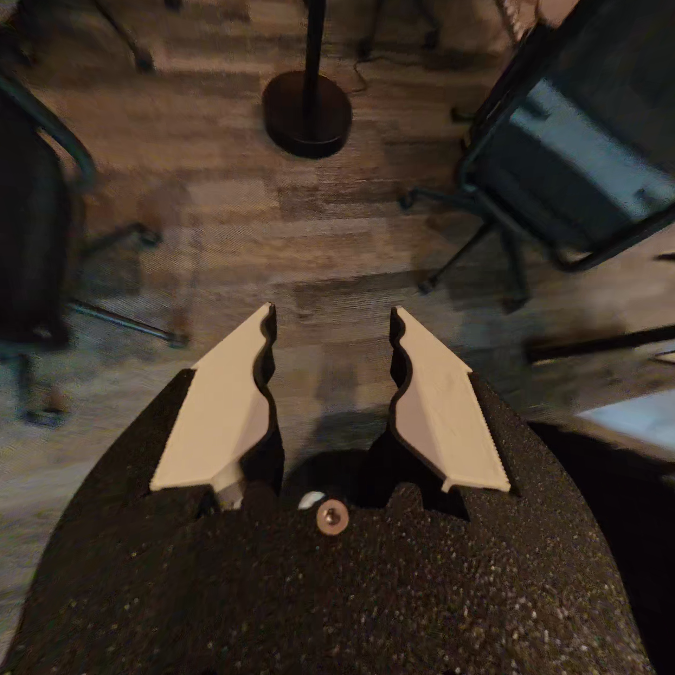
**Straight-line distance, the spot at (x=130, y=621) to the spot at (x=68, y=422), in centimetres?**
about 110.3 centimetres

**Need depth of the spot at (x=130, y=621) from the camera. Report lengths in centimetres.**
about 4.0 centimetres

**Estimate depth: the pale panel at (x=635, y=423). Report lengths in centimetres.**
about 71.6 centimetres

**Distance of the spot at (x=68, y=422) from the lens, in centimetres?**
about 82.1 centimetres

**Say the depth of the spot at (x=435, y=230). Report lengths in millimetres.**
about 1214 millimetres

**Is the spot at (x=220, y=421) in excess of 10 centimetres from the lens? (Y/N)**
N

